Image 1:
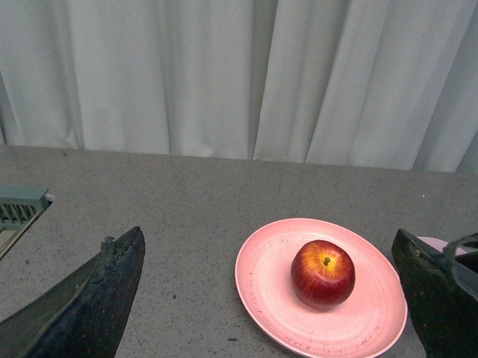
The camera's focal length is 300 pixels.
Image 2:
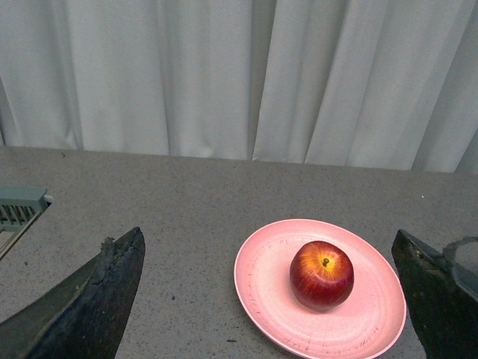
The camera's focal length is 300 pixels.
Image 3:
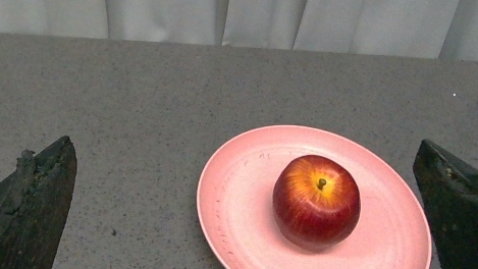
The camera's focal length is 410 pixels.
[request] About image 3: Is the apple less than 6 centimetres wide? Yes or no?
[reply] no
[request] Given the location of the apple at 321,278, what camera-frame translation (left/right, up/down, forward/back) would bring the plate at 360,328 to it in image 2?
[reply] 5.5 centimetres to the left, 6.9 centimetres up, 2.0 centimetres back
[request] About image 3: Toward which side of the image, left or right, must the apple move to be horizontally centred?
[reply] left
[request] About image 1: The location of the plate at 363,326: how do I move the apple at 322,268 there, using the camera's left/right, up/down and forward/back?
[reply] 5.6 centimetres to the right, 7.7 centimetres down, 1.6 centimetres forward
